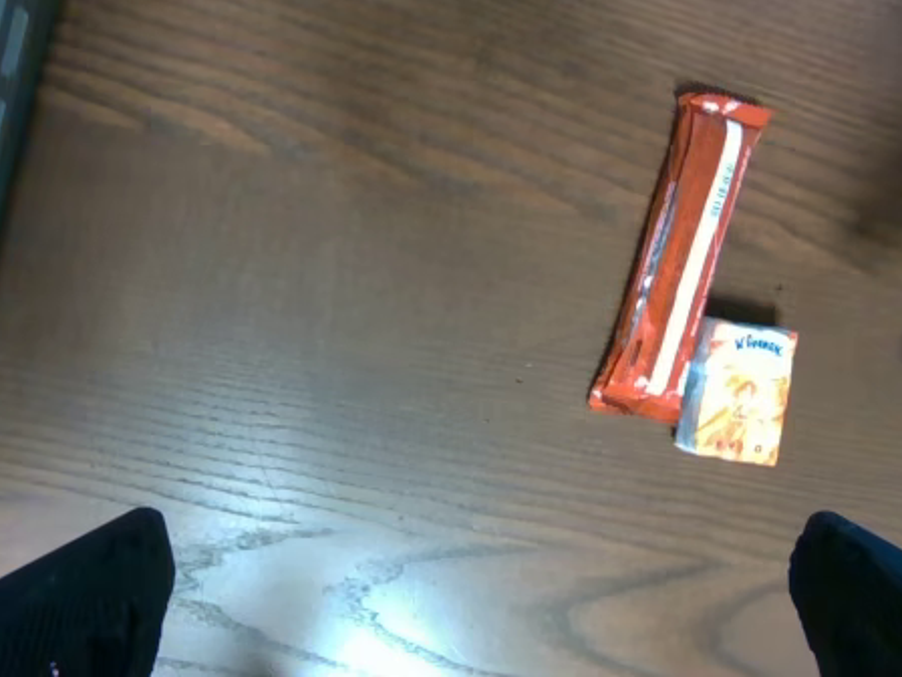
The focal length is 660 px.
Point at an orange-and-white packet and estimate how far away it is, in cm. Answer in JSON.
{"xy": [721, 121], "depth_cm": 34.5}
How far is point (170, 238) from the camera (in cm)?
31.4
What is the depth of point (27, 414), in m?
0.306
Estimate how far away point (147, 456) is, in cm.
31.7
